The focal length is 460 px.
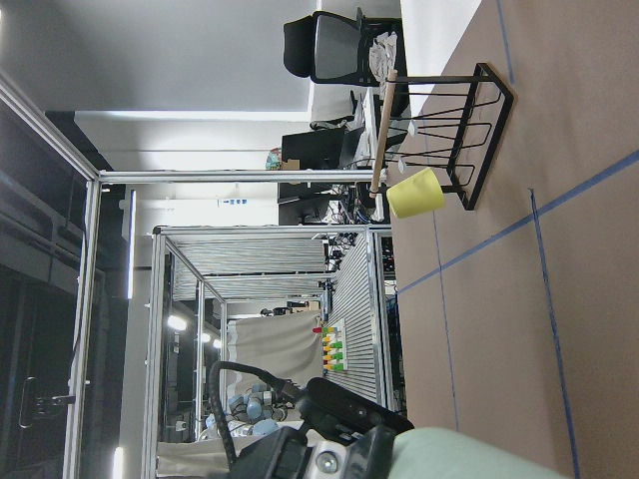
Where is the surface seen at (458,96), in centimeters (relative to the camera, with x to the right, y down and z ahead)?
(26.9, -27.6, 89.8)

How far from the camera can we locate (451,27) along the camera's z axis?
1.197 meters

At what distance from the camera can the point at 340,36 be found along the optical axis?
10.178ft

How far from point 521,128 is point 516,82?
72 mm

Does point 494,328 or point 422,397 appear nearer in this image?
point 494,328

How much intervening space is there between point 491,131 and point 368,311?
145.1 cm

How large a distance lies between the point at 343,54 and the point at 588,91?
2.868 metres

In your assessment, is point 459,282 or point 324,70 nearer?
point 459,282

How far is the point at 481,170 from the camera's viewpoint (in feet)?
2.565

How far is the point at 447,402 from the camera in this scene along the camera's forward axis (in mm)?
1010

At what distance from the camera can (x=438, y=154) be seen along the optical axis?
1.017 metres

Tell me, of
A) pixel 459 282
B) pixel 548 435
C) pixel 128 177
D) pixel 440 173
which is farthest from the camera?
pixel 128 177

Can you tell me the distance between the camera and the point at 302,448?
0.735ft

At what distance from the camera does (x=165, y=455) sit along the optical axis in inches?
70.33

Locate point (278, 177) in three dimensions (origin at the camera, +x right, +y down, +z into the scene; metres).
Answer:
(-0.135, -0.192, 1.458)

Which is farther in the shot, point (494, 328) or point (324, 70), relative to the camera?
point (324, 70)

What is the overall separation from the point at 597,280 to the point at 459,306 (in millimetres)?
416

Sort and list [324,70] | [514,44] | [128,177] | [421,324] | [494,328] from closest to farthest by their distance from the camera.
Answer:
1. [514,44]
2. [494,328]
3. [421,324]
4. [128,177]
5. [324,70]

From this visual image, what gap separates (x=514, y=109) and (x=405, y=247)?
0.659 meters

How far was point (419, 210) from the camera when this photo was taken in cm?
80.5

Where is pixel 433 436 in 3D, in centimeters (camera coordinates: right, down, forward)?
(4.8, 8.4, 19.5)

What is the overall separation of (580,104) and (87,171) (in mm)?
1250

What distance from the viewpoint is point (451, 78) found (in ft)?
2.445
